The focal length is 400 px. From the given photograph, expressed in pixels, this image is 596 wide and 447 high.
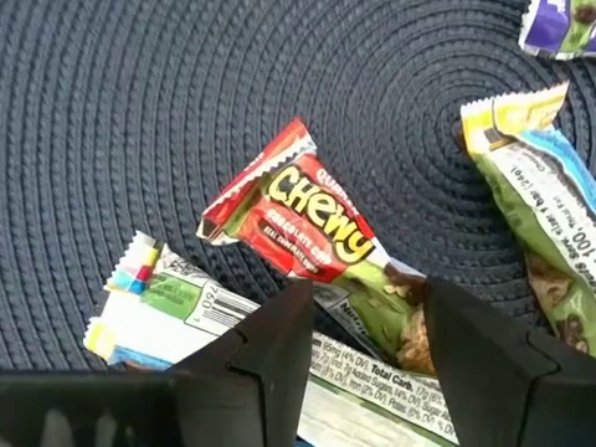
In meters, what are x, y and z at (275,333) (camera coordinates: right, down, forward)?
(-0.004, 0.020, 0.073)

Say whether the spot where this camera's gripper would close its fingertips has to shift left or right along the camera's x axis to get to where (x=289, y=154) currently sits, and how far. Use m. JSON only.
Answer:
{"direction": "left", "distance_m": 0.022}

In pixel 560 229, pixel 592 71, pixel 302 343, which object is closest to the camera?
pixel 302 343

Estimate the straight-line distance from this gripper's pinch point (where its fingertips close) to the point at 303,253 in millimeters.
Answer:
22

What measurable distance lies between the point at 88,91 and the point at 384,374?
0.434ft

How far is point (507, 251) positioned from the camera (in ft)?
0.416

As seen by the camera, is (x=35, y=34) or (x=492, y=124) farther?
(x=35, y=34)

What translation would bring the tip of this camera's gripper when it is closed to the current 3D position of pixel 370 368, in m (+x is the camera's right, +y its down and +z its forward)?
(0.000, 0.020, 0.003)

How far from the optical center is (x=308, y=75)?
0.451 ft

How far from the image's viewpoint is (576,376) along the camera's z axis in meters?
0.054

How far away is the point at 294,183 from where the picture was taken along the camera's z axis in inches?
4.52

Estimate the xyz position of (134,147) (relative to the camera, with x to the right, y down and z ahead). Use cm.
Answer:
(-5.4, -2.6, 14.0)

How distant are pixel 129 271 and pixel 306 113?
0.241 feet

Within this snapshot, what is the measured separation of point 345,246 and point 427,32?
8.2 cm

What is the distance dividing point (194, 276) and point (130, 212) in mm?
36

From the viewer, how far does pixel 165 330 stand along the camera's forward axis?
4.59 inches

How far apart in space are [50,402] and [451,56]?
0.465 feet

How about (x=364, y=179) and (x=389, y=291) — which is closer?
(x=389, y=291)

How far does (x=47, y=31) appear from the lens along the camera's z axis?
145 millimetres

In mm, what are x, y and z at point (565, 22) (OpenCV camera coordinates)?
(86, -65, 122)

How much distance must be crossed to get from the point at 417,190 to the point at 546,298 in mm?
53

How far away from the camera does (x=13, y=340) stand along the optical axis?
0.137 metres

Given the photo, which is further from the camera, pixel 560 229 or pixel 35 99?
pixel 35 99

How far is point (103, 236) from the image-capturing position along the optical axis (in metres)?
0.137

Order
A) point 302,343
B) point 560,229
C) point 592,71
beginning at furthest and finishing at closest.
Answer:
point 592,71 > point 560,229 > point 302,343

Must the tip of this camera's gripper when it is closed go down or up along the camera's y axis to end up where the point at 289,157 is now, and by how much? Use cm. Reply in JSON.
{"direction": "up", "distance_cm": 3.9}

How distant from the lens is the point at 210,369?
0.200 ft
